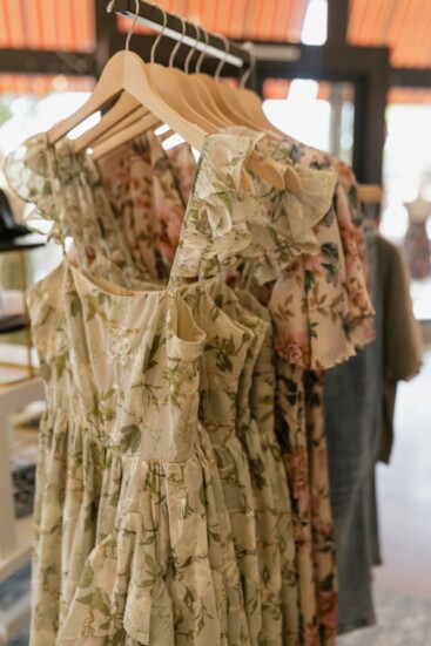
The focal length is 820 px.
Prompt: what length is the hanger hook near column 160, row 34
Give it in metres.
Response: Approx. 0.10m

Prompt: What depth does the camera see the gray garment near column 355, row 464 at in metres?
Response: Approx. 1.93m

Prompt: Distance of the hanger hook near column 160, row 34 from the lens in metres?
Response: Approx. 1.52m

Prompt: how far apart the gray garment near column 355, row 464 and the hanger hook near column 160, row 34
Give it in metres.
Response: Approx. 1.05m

